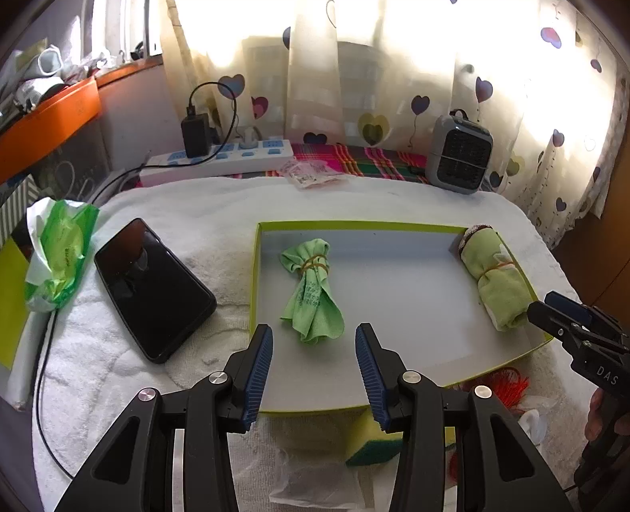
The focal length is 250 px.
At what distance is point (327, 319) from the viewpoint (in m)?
0.166

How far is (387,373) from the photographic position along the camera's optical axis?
77 millimetres

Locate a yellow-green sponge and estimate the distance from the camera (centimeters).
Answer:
(373, 447), 9.7 centimeters

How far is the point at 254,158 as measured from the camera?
342 mm

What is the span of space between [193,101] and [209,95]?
0.111 ft

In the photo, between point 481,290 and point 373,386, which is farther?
point 481,290

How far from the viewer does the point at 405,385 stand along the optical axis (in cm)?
7.0

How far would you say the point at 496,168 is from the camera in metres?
0.455

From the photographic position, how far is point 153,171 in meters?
0.314

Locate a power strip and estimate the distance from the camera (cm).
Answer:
(217,159), 33.6 cm

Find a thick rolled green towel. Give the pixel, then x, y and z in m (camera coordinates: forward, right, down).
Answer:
(495,283), at (0.190, 0.175, 0.024)

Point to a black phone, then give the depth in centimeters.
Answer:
[153, 287], 17.7 centimeters

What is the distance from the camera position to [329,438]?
0.423 feet

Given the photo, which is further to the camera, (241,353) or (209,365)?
(209,365)

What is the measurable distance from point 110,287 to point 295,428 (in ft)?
0.667

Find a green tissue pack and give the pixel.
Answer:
(57, 251)

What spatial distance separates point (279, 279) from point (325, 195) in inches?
5.56

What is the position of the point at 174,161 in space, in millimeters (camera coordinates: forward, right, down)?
(332, -227, -156)

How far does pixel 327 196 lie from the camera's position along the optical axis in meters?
0.301

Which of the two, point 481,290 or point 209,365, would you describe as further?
point 481,290

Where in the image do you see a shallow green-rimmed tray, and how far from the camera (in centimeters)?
(255, 275), 17.9 centimeters

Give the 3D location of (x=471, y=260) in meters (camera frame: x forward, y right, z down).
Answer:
(0.223, 0.165, 0.003)

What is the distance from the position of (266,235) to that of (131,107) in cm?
42.1
